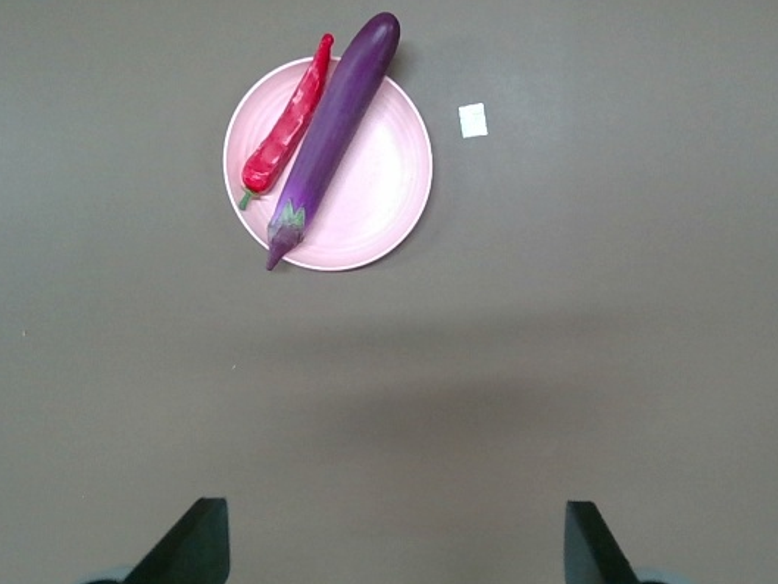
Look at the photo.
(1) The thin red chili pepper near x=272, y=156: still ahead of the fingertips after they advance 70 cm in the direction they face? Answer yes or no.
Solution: no
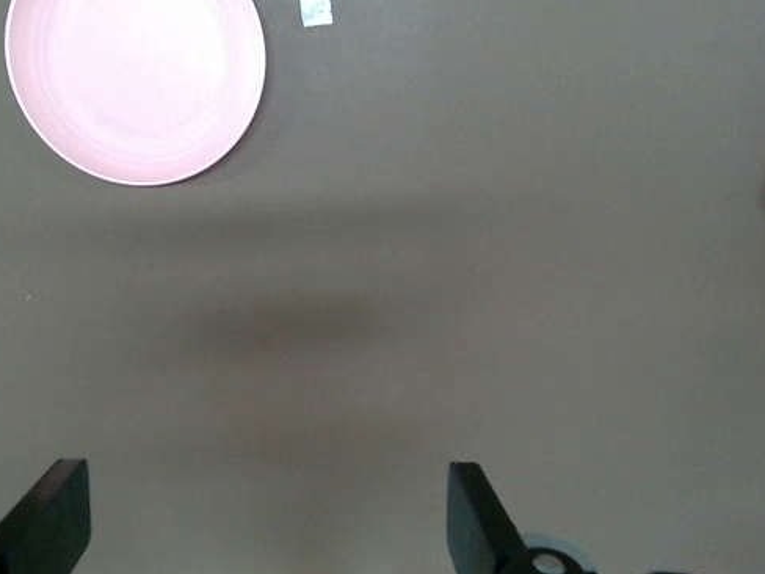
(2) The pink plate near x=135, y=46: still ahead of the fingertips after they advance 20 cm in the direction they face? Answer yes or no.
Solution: yes
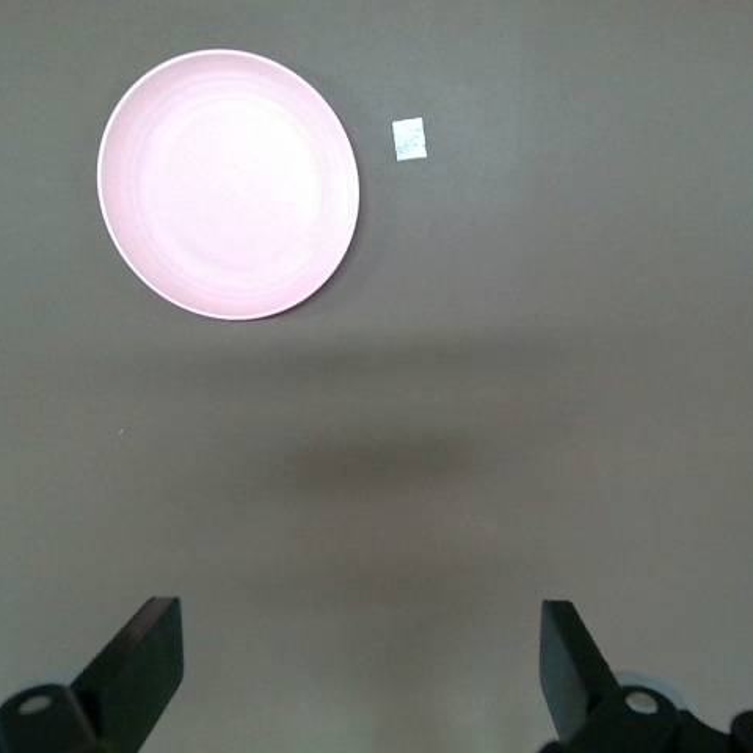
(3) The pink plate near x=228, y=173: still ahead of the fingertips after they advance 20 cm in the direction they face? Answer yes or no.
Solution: yes
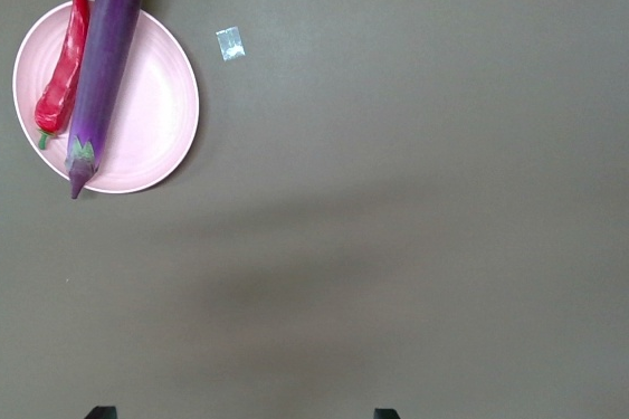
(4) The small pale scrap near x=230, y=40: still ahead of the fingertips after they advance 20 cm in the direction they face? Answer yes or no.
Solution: yes
